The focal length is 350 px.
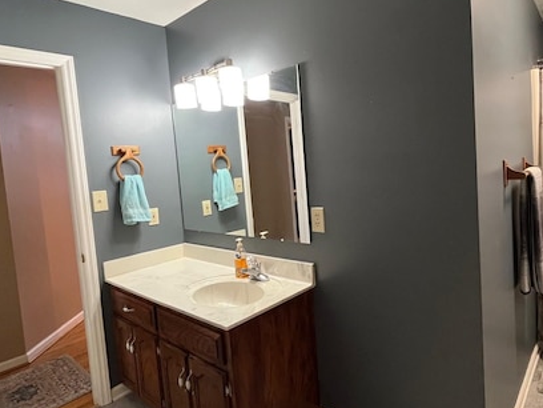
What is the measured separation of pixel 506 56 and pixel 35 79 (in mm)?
3548

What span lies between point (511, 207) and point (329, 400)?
1.36 m

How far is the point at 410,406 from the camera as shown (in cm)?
148

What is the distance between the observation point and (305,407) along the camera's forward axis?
5.78 feet

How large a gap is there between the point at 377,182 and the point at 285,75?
28.2 inches

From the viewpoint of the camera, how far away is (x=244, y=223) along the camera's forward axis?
2085 mm

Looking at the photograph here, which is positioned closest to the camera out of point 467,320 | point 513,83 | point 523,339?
point 467,320

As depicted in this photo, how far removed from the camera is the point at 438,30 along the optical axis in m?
1.16

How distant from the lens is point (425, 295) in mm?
1351

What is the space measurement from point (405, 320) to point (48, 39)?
236cm

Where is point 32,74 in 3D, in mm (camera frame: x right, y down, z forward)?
(-1981, -1108, 3175)

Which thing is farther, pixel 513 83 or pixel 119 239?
pixel 119 239

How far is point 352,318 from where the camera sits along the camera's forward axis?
5.34 ft

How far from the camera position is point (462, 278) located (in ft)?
4.04

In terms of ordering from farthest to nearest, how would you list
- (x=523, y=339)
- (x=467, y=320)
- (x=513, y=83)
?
(x=523, y=339), (x=513, y=83), (x=467, y=320)

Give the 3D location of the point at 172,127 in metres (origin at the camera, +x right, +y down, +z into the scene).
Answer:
(-0.67, -0.55, 2.53)

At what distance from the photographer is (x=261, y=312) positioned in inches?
59.9

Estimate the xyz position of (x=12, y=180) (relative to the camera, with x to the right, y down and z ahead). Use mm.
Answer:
(-1966, -192, 2968)

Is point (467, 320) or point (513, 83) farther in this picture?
point (513, 83)

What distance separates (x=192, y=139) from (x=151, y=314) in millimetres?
1108

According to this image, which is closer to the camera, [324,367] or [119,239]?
[324,367]

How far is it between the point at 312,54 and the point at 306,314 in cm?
126

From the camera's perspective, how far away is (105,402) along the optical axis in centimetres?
230
